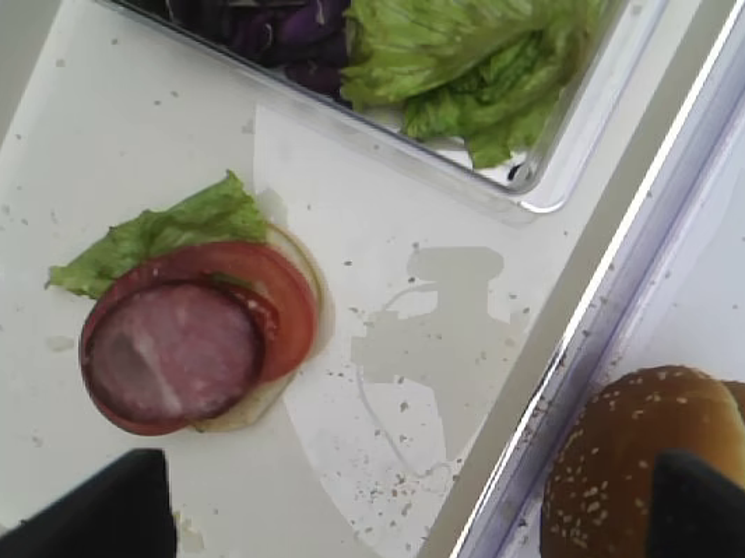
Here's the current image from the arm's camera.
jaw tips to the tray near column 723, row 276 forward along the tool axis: 6.3 inches
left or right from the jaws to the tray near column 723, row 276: right
